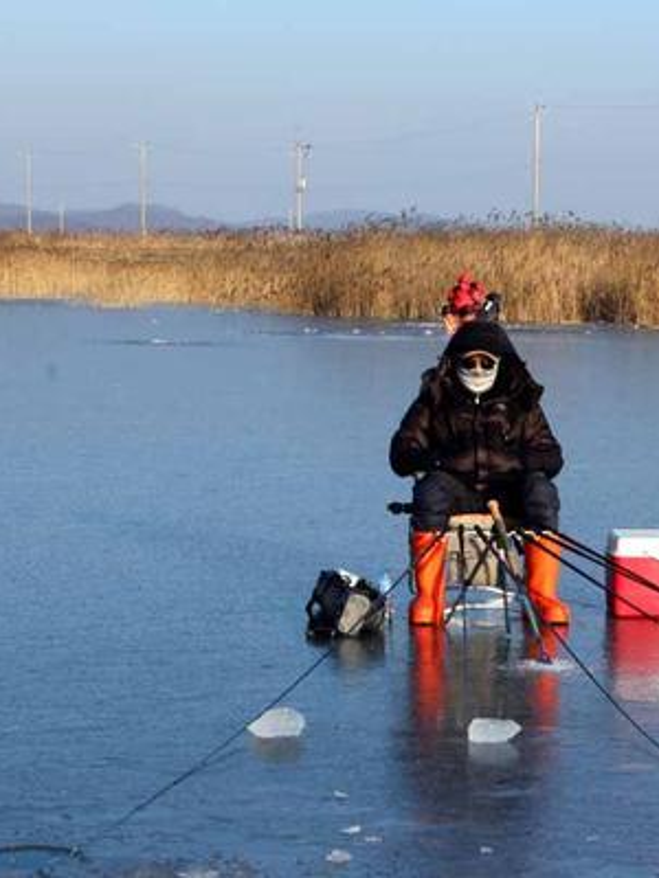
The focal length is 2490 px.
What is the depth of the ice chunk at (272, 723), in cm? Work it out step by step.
Edges: (246, 727), (306, 724)
Physical size ~ 19.7 cm
Size in pixels = sqrt((306 - 246)**2 + (727 - 724)**2) = 60 px
Depth = focal length * physical size / size in pixels = 2490 * 19.7 / 60 = 817.5 cm
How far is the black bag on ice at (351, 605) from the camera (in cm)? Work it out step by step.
Edges: (305, 605), (387, 605)
Physical size ~ 32.8 cm
Size in pixels = 387 - 305 = 82 px
Depth = focal length * physical size / size in pixels = 2490 * 32.8 / 82 = 996.0 cm
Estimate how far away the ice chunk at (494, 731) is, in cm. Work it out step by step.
Edges: (465, 730), (522, 730)
Physical size ~ 18.1 cm
Size in pixels = 522 - 465 = 57 px
Depth = focal length * physical size / size in pixels = 2490 * 18.1 / 57 = 790.7 cm
